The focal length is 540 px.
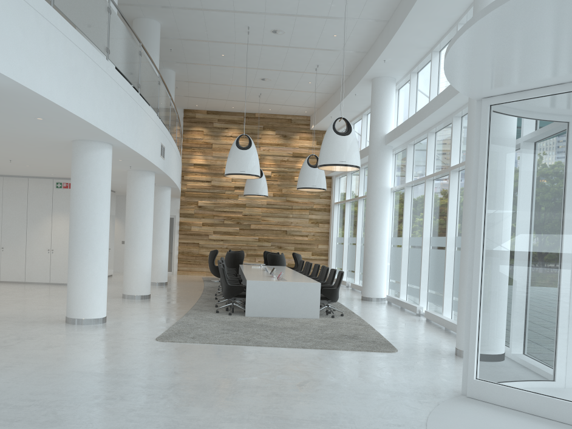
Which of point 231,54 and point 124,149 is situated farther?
point 231,54

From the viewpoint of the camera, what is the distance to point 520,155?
540 cm

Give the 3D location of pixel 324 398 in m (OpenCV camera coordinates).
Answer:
(0.39, 1.84, 5.28)

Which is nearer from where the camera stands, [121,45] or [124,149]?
[121,45]

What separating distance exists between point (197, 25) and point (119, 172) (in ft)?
13.4

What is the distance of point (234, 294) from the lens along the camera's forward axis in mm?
10789

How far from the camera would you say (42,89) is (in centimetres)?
625

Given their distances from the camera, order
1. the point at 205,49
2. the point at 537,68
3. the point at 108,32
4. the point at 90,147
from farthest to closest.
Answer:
the point at 205,49
the point at 90,147
the point at 108,32
the point at 537,68

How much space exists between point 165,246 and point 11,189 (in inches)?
183

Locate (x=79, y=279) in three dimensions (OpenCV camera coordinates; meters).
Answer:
(-3.46, 1.09, 8.92)

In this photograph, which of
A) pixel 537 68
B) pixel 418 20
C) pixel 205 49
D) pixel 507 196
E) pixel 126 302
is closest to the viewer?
pixel 537 68

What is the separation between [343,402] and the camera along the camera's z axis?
517cm

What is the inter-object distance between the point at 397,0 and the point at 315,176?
5.37 m

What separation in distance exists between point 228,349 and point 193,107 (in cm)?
1583

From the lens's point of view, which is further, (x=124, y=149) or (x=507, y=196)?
(x=124, y=149)

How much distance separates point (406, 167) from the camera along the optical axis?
14.2m

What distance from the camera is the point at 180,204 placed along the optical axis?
21.8 m

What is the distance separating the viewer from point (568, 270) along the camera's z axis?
16.3 ft

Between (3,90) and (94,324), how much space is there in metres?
4.33

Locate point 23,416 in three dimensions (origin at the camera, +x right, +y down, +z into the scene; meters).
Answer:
(-2.19, 1.68, 4.35)

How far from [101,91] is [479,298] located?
6.01 metres

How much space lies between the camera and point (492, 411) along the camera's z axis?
511 centimetres

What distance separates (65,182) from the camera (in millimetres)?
15504
